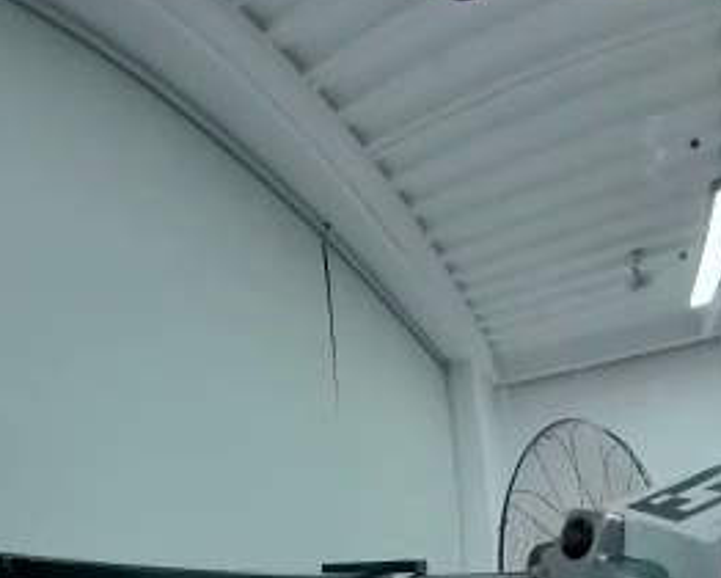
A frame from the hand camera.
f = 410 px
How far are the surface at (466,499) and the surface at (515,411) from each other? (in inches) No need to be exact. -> 54 inches
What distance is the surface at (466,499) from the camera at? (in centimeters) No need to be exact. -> 286 centimeters
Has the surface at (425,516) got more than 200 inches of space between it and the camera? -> no
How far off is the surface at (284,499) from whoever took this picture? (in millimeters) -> 1163 millimeters
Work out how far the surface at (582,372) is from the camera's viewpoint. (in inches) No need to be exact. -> 158 inches
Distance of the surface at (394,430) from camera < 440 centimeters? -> yes
